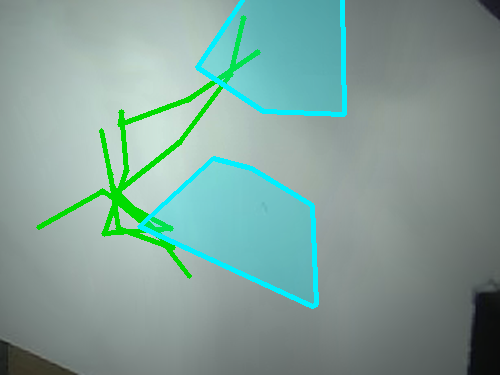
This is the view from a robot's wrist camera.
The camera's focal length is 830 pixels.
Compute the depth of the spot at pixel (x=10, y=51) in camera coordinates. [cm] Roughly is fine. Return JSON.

{"value_cm": 42}

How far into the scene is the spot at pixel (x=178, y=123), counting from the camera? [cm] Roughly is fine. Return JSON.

{"value_cm": 38}

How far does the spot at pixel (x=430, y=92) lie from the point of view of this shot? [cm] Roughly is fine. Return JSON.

{"value_cm": 32}

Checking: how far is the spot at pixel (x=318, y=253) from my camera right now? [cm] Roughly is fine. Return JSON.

{"value_cm": 36}

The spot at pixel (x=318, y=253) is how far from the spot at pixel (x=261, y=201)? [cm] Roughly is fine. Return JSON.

{"value_cm": 3}

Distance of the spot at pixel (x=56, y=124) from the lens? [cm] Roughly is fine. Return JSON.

{"value_cm": 41}

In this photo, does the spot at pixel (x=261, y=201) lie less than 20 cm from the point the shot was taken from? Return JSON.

{"value": false}

